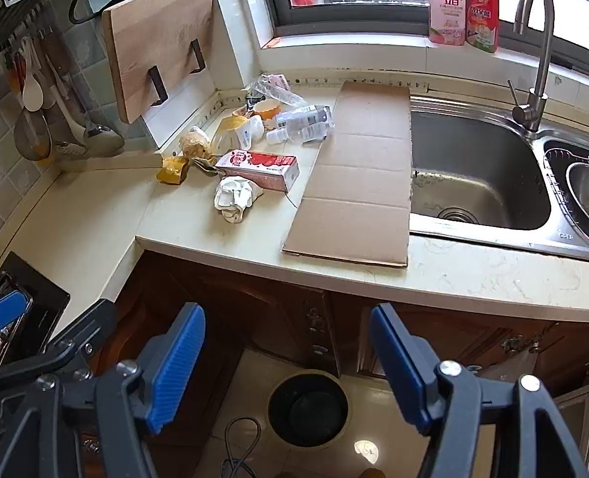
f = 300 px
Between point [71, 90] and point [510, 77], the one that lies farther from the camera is point [510, 77].
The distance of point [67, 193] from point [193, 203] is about 471 millimetres.
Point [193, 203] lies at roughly 516 millimetres from the camera.
